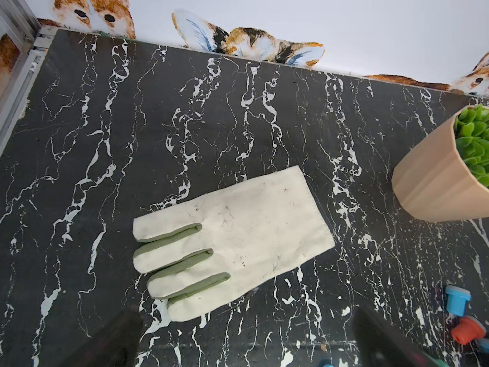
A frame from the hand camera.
glove position in the image:
x=234, y=239
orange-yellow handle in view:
no
